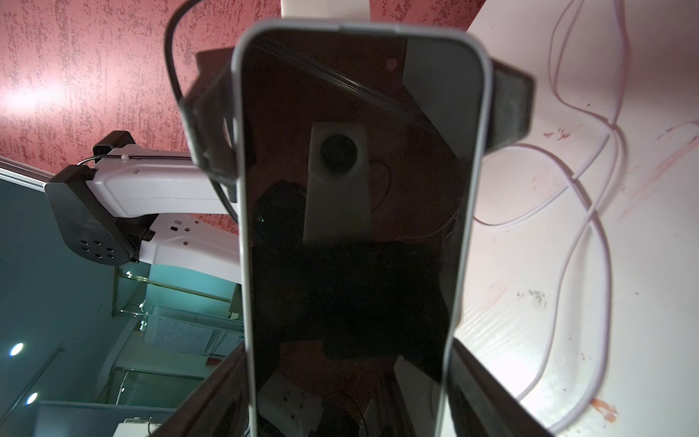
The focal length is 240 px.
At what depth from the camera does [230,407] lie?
71mm

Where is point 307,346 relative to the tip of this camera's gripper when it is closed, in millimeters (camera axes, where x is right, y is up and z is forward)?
(-14, 7, -8)

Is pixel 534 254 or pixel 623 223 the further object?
pixel 534 254

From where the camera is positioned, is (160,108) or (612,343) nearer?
(612,343)

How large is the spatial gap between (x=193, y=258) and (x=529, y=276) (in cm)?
37.8

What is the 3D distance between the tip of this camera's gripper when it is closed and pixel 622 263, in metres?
0.210

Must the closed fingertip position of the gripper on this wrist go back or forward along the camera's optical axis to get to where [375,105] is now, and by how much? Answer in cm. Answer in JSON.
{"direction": "back", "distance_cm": 2.5}

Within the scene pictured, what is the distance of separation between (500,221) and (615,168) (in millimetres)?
94

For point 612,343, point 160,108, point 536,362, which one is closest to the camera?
point 612,343

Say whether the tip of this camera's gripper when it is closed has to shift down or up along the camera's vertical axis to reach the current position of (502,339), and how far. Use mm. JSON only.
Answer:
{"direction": "down", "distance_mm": 57}

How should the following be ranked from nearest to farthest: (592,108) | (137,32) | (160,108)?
(592,108), (137,32), (160,108)

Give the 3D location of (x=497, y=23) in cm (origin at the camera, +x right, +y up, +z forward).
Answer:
(23.5, 27.4, 37.7)

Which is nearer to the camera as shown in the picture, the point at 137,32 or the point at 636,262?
the point at 636,262

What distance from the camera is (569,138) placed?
229 mm

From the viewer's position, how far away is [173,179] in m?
0.240

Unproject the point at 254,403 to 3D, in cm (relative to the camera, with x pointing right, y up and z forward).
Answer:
(-3.0, -5.9, 8.2)

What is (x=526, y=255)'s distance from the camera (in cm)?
22.9

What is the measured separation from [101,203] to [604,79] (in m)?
0.499

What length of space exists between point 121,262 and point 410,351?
1.168 ft

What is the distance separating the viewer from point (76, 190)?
235 mm

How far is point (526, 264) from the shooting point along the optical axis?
22.7cm

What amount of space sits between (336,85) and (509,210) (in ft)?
0.859

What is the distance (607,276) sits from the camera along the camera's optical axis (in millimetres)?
177

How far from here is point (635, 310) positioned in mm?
160

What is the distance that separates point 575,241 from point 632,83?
130 millimetres

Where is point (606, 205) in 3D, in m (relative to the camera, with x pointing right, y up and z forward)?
(0.203, 0.006, 0.190)

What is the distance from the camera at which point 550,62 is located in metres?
0.274
